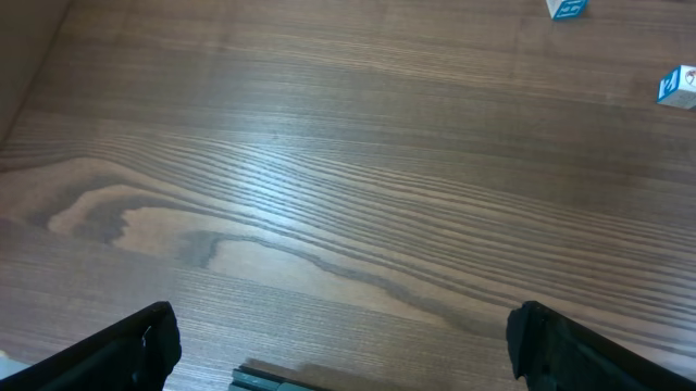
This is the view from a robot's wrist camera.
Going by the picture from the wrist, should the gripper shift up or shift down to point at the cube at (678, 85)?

up

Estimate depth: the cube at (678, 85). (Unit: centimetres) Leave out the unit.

34.9

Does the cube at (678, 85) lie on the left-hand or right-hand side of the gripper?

right

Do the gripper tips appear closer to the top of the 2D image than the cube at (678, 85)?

no

